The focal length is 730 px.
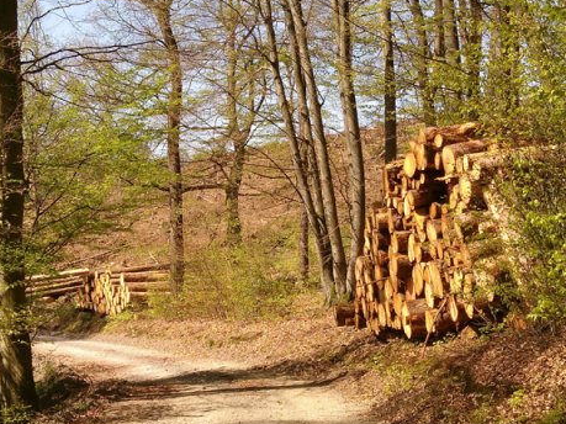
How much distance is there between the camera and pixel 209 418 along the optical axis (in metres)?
9.35

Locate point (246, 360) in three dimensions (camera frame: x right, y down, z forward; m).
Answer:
(-0.74, 2.96, 14.60)

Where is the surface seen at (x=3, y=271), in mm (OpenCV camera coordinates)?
(-3856, 824, 9955)

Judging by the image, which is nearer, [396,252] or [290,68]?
[396,252]

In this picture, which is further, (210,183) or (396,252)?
(210,183)

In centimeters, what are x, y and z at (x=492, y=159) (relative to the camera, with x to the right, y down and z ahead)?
(233, -59, 827)

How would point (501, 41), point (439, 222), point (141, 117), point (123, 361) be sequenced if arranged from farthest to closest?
point (123, 361)
point (141, 117)
point (439, 222)
point (501, 41)

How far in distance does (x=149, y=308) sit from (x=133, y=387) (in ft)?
34.4

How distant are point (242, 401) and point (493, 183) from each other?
4826 mm

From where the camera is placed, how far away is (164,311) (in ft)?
71.1

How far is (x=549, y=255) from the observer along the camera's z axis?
6.80 m

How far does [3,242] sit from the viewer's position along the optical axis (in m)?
10.1

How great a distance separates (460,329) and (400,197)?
2463 mm

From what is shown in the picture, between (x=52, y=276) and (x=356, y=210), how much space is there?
23.0 ft

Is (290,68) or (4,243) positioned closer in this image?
(4,243)

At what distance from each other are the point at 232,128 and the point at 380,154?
4.43 meters

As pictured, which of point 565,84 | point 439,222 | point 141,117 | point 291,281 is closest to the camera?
point 565,84

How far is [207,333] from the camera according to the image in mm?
18208

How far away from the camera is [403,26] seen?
16270 mm

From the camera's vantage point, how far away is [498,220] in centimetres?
827

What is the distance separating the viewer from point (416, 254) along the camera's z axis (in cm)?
1044

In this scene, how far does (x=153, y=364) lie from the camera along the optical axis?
15.8 metres

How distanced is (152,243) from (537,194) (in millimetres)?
21921
